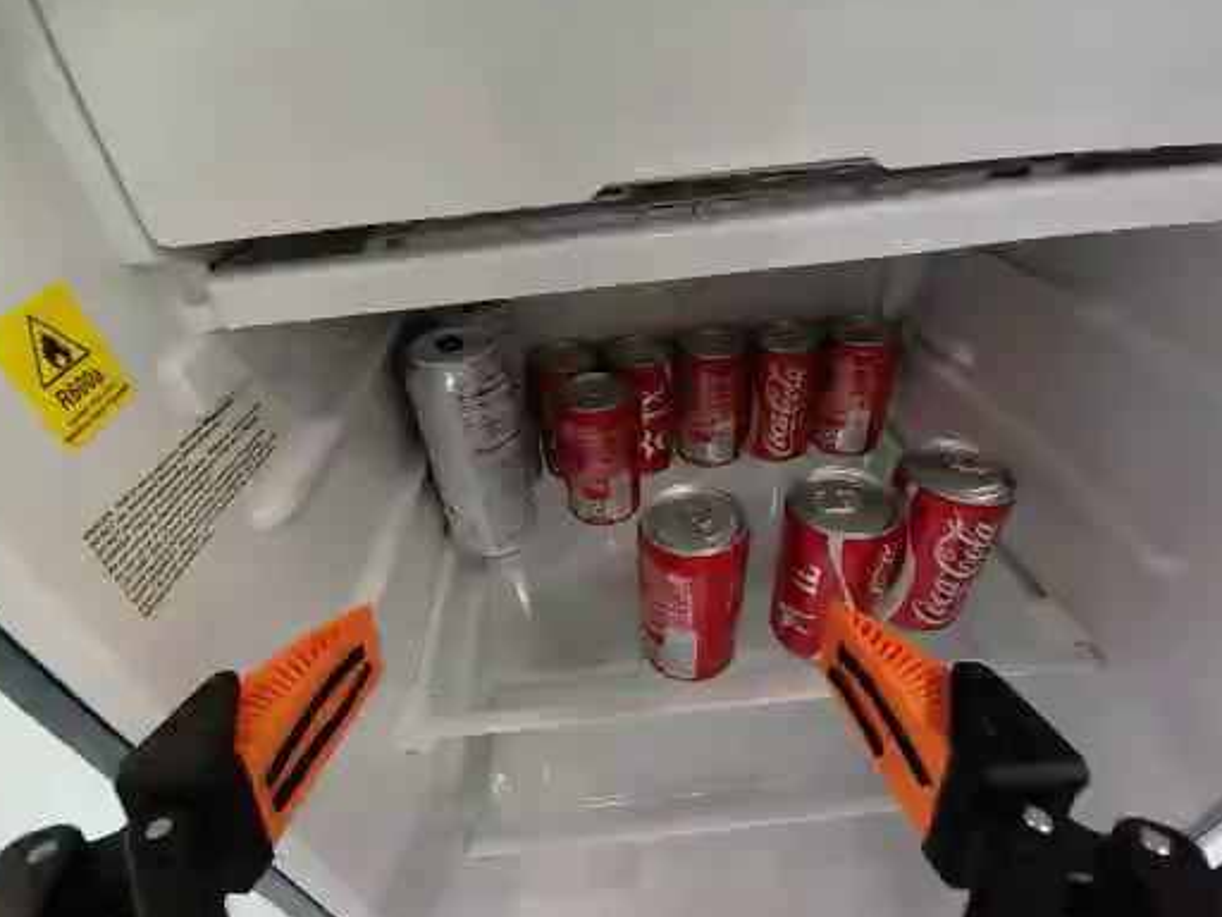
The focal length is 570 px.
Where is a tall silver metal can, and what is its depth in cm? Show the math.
Position in the image: (480, 447)
Edge pixels: (447, 327), (511, 549)
Size in the image = √((511 - 447)² + (549 - 327)²) = 231 px
Actual size ≈ 15.9 cm
Distance = focal length · actual size / size in the image = 570 · 15.9 / 231 = 39.2 cm
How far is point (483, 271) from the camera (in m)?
0.18
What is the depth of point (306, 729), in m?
0.14
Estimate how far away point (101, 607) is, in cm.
14.3
